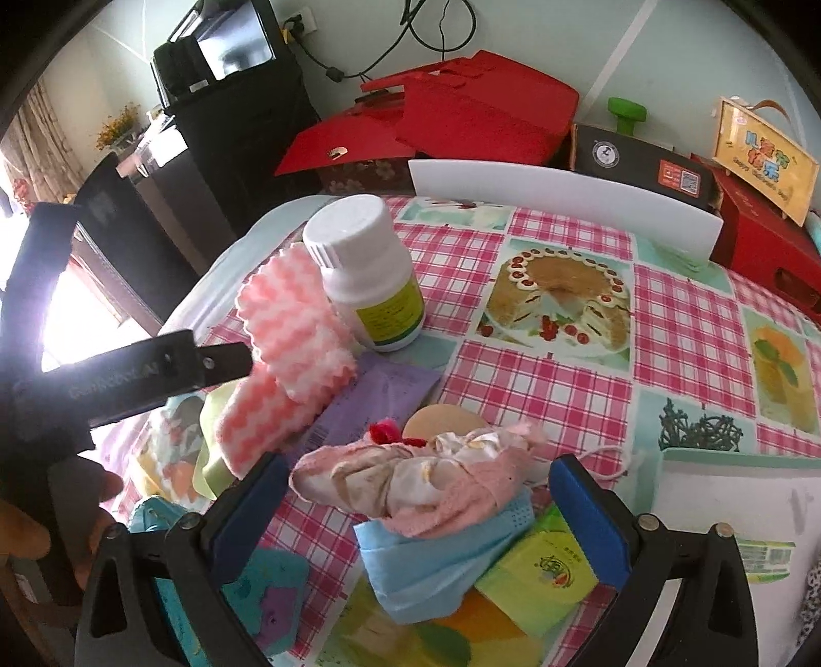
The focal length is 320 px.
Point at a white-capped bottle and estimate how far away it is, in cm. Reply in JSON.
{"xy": [367, 271], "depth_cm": 16.7}
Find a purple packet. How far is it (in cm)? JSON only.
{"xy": [379, 395], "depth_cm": 19.3}
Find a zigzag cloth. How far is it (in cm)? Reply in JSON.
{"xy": [288, 334], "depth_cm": 18.4}
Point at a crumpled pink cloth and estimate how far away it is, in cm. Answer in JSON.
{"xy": [425, 487], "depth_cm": 9.9}
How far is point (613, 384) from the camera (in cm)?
17.7
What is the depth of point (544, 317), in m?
0.217
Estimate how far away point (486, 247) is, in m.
0.267
